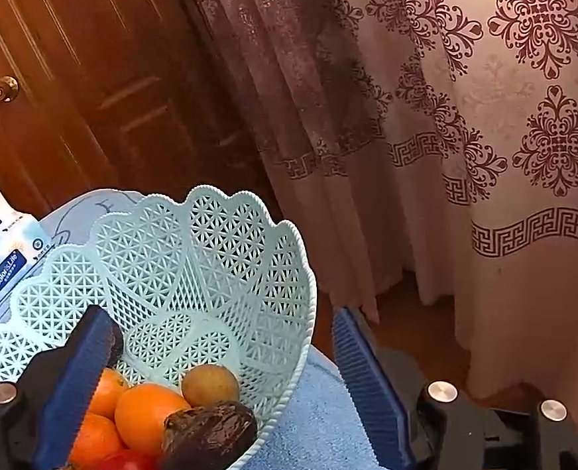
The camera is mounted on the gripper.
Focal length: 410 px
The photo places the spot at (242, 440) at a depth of 13.5 cm.
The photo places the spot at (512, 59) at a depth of 36.0 cm.
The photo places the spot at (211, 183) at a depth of 120.7 cm.
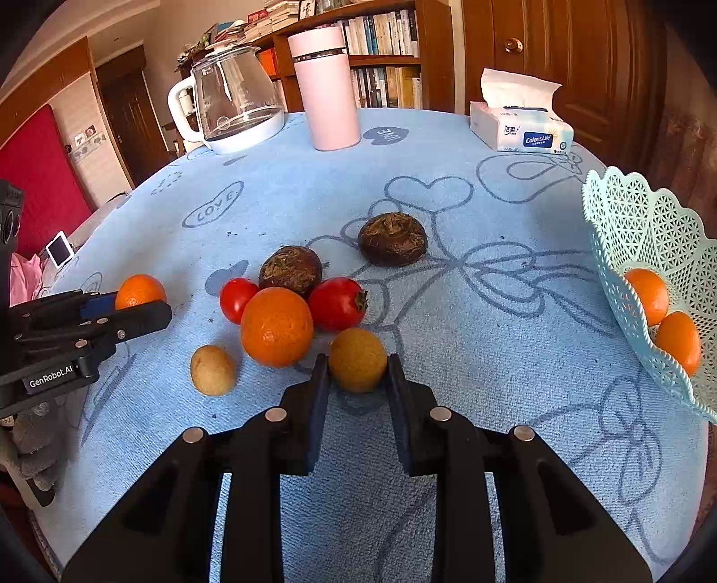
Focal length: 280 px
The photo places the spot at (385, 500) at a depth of 9.0 cm.
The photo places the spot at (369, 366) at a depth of 11.1 cm.
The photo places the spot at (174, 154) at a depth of 320.8 cm.
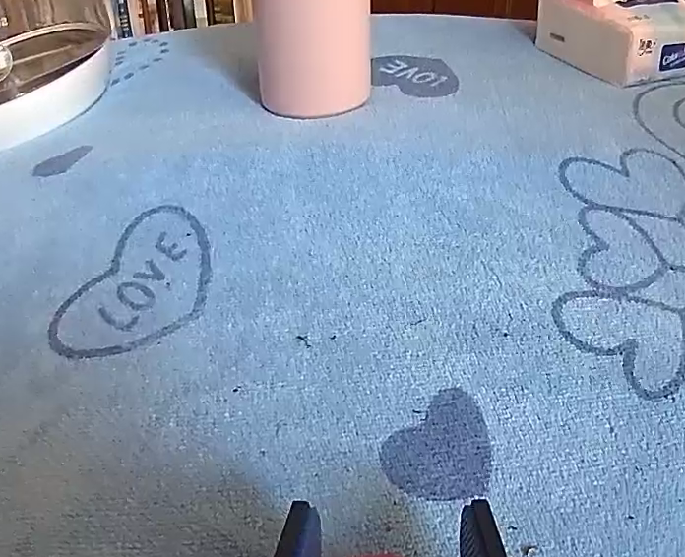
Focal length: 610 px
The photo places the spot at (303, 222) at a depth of 24.2 cm.
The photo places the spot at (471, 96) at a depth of 34.2 cm.
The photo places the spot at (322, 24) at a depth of 30.0 cm.
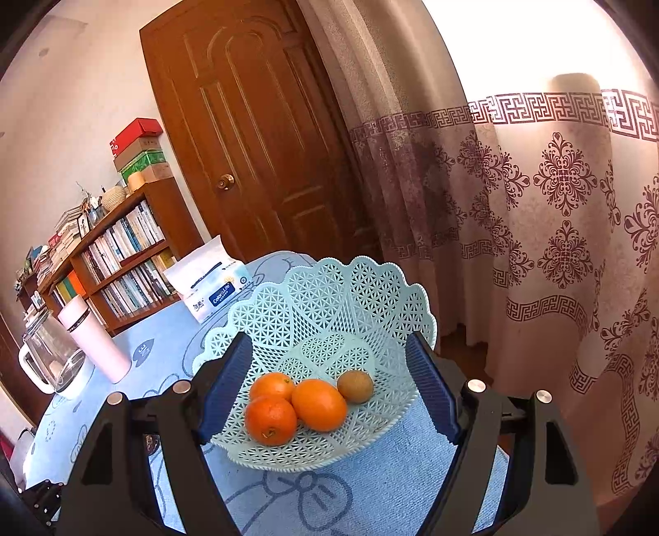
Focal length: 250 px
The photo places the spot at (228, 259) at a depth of 43.6 cm.
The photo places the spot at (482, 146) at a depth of 41.1 cm.
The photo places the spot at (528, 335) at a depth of 42.9 cm.
